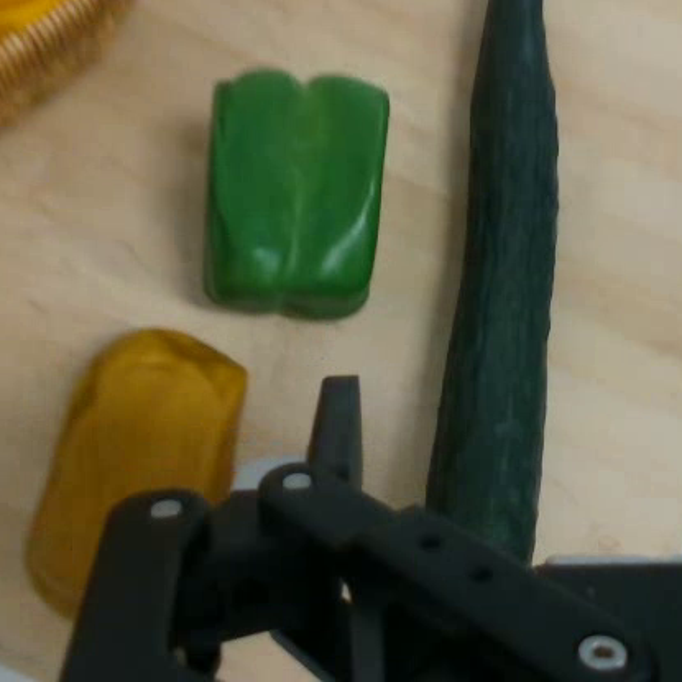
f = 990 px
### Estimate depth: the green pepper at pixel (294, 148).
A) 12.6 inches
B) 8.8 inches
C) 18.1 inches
A

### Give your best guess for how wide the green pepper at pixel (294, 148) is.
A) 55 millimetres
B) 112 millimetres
A

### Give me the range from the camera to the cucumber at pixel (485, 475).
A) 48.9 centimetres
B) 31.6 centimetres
B

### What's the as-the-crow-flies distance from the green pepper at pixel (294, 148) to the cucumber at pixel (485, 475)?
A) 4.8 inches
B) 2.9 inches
A

